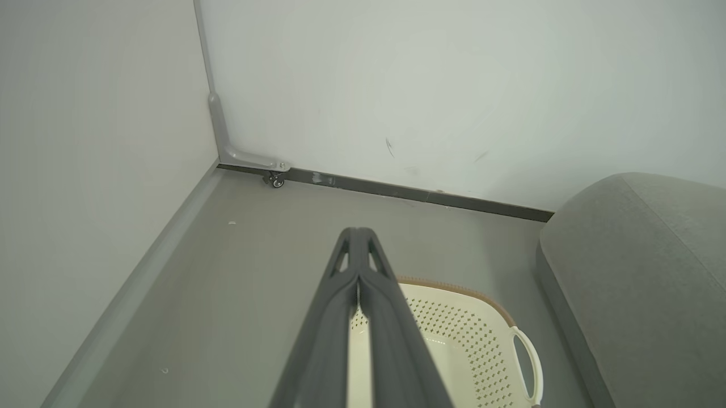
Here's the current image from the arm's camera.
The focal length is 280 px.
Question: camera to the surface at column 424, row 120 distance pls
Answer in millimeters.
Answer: Looks like 759 mm.

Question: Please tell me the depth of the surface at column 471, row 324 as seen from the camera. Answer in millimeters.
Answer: It's roughly 521 mm from the lens.

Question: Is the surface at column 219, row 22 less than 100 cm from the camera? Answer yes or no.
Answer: yes

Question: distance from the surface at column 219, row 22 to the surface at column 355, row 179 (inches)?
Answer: About 21.6 in, straight-line.

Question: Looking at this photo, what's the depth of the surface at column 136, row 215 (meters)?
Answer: Its depth is about 0.522 m.

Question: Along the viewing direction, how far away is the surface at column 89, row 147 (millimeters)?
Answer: 405 mm from the camera.

